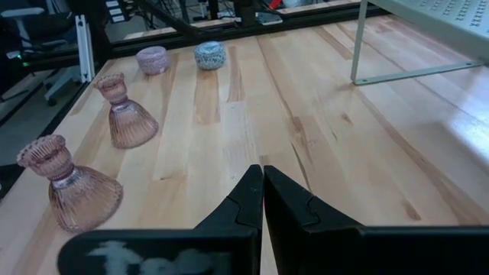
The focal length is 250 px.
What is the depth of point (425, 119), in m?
0.32
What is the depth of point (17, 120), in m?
2.09
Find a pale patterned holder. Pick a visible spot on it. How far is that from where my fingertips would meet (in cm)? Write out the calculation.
Where the fingertips would meet: pixel (267, 178), depth ≈ 10.9 cm
Pale patterned holder: pixel (85, 193), depth ≈ 24.9 cm
Forward = object depth − fingertip depth = 24.9 − 10.9 = 14.0 cm
Right of the fingertips ≈ -16.9 cm
Down from the fingertips ≈ 3.9 cm
Distance = √(forward² + right² + down²) = √(14.0² + (-16.9)² + 3.9²) = 22.3 cm
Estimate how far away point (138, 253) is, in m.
0.03
